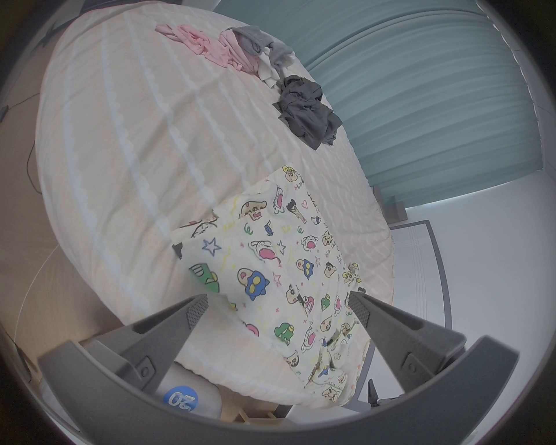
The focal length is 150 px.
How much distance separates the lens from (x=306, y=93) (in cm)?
38.1

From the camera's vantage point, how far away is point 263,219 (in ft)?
0.888

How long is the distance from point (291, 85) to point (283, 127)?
175 mm

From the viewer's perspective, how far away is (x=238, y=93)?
291 millimetres

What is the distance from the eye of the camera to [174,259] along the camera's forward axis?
0.157 meters

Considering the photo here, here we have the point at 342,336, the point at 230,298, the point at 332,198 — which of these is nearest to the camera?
the point at 230,298

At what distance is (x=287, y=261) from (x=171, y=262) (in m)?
0.203

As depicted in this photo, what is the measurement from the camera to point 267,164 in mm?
309

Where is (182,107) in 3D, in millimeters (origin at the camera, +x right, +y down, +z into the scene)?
(-165, -198, 190)

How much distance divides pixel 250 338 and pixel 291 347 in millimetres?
98

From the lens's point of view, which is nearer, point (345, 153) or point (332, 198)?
point (332, 198)

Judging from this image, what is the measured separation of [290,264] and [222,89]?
41.7 centimetres

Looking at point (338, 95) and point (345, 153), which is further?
point (338, 95)

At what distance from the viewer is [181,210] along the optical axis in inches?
6.86

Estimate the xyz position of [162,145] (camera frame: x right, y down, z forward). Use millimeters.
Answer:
(-163, -109, 164)

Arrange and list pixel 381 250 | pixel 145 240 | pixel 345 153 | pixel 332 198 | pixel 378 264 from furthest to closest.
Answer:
pixel 345 153, pixel 381 250, pixel 378 264, pixel 332 198, pixel 145 240

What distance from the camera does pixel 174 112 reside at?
0.179 m

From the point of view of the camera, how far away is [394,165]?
1.196 meters

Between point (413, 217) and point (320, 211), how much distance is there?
1.451 metres

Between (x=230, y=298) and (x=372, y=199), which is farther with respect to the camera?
(x=372, y=199)

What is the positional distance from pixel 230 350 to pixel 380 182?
182.7cm

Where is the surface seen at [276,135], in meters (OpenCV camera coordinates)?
(-0.002, -0.226, 0.357)

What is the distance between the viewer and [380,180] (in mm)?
1394
